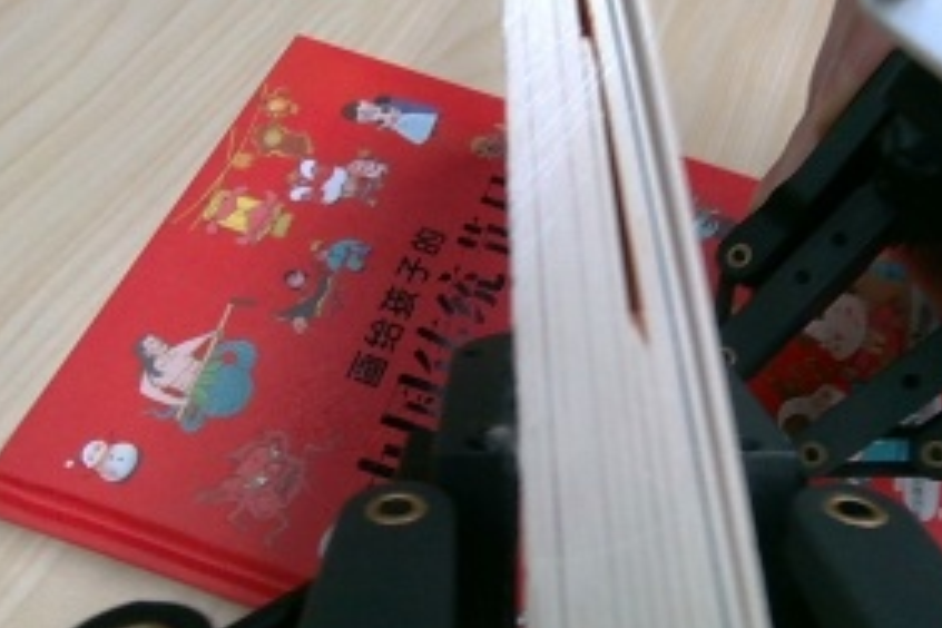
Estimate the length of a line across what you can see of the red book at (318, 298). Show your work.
Actual size ≈ 17.5 cm
Opposite edges: (131, 562), (467, 88)
Size in the image = √((467 − 131)² + (562 − 88)²) = 581 px
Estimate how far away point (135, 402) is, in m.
0.18
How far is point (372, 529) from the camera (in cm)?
7.2
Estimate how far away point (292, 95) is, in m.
0.24
